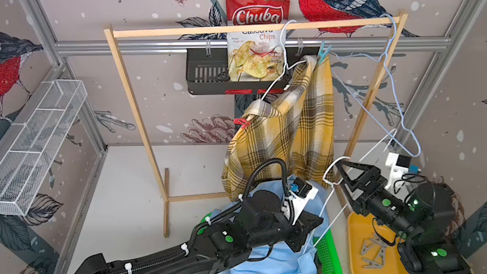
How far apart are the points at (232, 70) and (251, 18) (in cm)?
14.7
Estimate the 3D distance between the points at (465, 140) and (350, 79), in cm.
40.4
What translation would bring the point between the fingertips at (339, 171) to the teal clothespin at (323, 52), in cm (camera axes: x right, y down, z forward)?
-0.9, -30.5, 8.8
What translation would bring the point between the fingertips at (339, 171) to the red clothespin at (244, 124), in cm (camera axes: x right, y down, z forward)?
-21.6, -10.5, -1.4
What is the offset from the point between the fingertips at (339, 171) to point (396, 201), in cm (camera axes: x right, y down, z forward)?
8.2, 5.9, -9.2
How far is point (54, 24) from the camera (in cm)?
90.7
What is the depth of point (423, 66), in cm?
104.6
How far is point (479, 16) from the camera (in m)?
0.863
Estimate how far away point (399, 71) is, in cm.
107.1
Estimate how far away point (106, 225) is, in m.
1.006
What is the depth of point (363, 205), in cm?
62.8
